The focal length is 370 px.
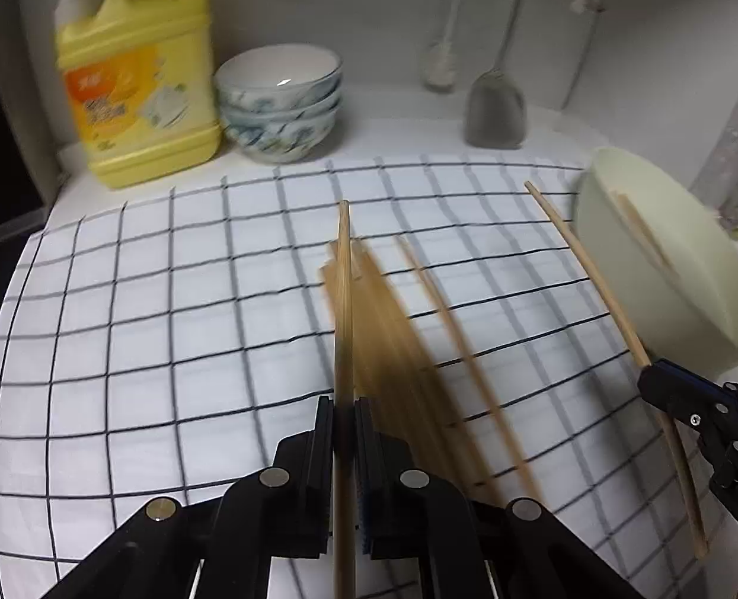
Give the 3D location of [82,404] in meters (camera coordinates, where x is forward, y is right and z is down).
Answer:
(0.166, -0.176, 0.064)

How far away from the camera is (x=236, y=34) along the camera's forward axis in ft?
0.936

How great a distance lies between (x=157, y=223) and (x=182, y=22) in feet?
0.571

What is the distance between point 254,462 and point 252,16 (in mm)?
398

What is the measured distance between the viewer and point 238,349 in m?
0.210

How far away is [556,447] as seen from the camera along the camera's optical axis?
0.197 m

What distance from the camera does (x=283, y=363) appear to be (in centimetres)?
20.8

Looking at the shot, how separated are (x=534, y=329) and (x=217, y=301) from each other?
0.746 ft

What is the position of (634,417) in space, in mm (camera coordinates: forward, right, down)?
(216, 209, 87)

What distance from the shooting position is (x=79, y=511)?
12.7 centimetres

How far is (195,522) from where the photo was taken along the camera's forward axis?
6.1cm

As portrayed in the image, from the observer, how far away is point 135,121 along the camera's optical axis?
0.794 feet

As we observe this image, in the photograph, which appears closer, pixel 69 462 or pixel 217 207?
pixel 69 462

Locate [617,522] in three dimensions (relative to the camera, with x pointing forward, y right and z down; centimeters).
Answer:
(16.5, 17.0, 14.4)

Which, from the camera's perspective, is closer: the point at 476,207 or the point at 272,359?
the point at 272,359

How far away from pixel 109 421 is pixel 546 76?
0.673 meters

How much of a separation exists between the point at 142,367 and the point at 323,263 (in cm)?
14.4

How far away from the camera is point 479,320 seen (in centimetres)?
25.0

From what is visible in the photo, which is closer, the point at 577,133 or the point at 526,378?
the point at 526,378

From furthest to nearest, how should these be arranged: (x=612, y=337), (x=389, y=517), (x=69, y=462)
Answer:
(x=612, y=337), (x=69, y=462), (x=389, y=517)

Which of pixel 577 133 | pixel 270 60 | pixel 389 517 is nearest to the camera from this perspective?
pixel 389 517

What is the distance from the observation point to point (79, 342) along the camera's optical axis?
18.9 centimetres

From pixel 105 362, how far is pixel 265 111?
0.749ft
